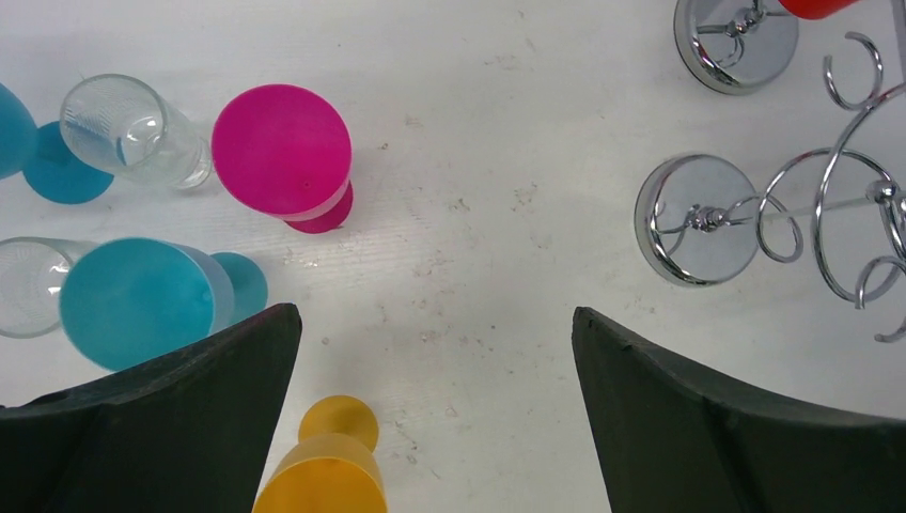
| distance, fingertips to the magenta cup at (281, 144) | 19 centimeters |
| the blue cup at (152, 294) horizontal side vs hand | left |
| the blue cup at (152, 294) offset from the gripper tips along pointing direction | 9 centimeters |
